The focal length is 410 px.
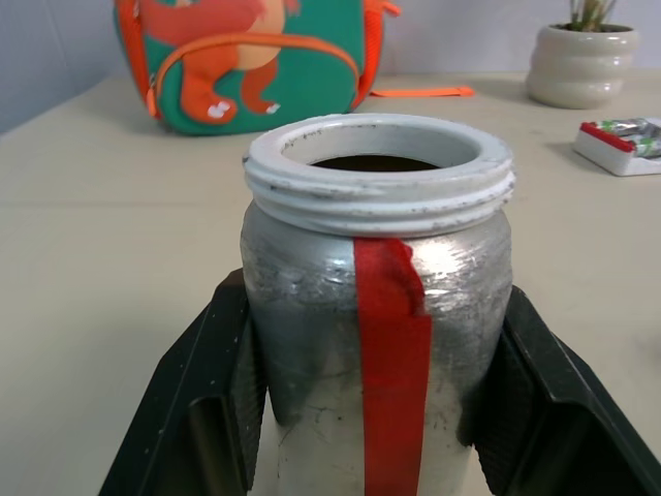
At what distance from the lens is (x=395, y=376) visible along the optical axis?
0.197 ft

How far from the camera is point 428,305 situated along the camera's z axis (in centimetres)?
5.6

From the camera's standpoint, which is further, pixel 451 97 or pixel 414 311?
pixel 451 97

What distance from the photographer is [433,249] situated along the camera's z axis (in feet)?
0.185

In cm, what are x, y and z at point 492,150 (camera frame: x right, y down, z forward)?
(2.6, -1.6, 6.5)

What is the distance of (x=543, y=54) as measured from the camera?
47.2 cm

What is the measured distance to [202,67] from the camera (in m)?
0.363

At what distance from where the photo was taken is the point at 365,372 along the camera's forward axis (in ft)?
0.197

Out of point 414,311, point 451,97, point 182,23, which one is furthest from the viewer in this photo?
point 451,97

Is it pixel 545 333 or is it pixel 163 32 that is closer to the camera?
pixel 545 333

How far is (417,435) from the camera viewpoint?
0.066m

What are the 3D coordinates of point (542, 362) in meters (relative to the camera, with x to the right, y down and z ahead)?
(0.032, 0.017, 0.060)

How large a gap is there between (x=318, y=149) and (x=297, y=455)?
5.7cm

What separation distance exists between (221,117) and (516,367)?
1.241 feet

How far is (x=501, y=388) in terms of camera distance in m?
0.066

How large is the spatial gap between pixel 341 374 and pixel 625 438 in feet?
0.132

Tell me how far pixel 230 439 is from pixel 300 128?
0.173 ft

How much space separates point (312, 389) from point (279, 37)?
0.368 m

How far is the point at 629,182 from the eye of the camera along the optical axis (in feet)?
1.033

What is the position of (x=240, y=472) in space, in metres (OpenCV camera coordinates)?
(-0.014, 0.036, 0.064)

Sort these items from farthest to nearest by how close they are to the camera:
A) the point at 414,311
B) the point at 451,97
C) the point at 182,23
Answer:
the point at 451,97 → the point at 182,23 → the point at 414,311

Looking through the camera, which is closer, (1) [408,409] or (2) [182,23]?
(1) [408,409]

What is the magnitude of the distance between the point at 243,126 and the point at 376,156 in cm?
34.8
